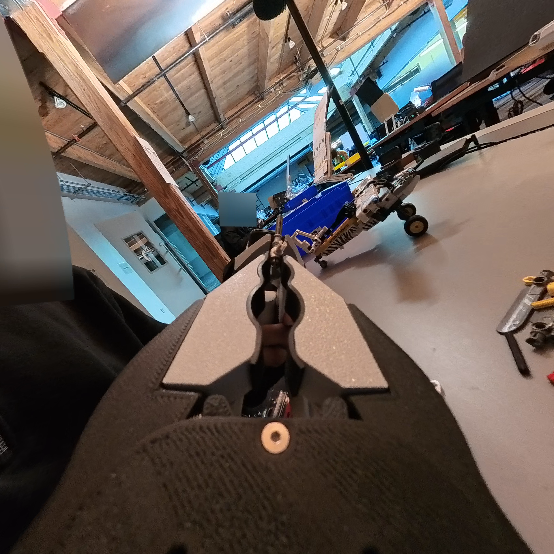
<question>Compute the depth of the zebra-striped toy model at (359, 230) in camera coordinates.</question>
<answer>Approx. 403 millimetres.</answer>
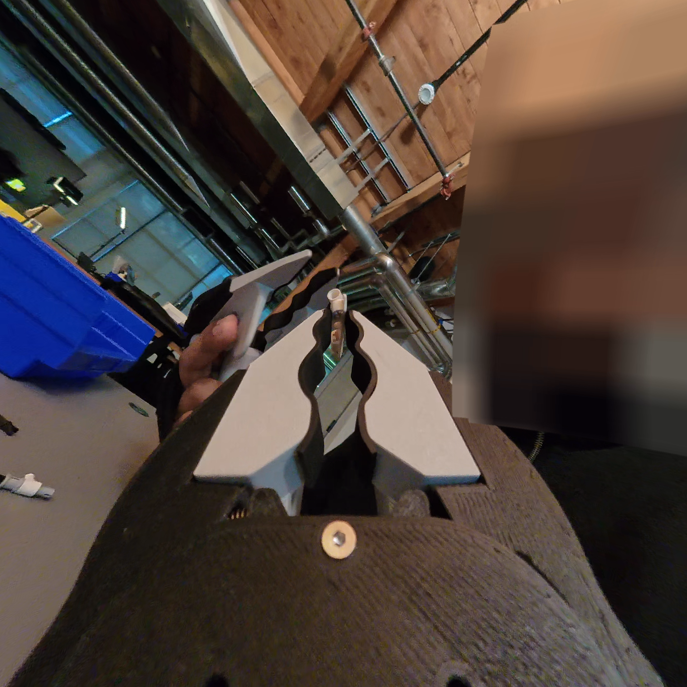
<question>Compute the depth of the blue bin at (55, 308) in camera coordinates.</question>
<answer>Approx. 265 millimetres.</answer>
